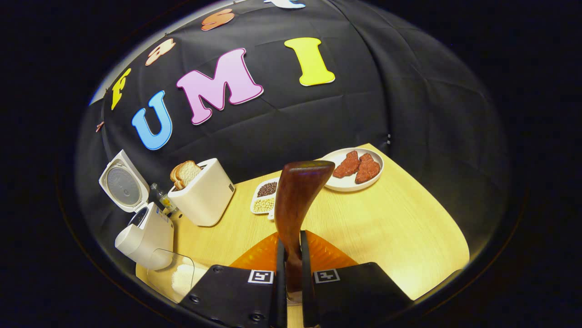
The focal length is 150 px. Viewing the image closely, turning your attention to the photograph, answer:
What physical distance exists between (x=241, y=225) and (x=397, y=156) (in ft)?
2.639

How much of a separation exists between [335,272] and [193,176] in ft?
1.497

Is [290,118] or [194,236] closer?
[194,236]

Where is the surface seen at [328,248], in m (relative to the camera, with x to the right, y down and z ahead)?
(0.030, 0.077, 0.101)

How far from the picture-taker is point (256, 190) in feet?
1.541

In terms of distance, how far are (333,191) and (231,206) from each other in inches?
13.28

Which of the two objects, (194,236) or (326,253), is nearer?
(326,253)

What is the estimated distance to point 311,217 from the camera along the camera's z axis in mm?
315

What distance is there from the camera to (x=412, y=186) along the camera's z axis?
0.864 ft

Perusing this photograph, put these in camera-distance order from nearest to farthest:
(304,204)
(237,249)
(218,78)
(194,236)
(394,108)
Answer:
1. (304,204)
2. (237,249)
3. (194,236)
4. (218,78)
5. (394,108)

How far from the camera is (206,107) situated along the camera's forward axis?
510mm

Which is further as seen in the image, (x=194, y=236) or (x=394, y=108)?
(x=394, y=108)

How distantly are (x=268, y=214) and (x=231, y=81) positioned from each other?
58.7cm

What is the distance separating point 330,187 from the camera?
36.2cm

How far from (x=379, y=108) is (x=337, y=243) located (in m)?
0.689

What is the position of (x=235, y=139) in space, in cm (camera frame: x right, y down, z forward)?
(-24.8, -13.8, 60.2)

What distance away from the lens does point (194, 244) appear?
322mm

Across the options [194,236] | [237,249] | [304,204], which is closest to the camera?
[304,204]

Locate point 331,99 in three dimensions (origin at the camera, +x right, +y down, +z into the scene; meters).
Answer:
(0.168, -0.326, 0.545)

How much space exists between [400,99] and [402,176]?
1.524ft

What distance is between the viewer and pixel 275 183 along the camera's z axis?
472 millimetres

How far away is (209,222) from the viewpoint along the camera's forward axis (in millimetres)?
373

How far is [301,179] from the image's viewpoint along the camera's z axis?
8.0 centimetres
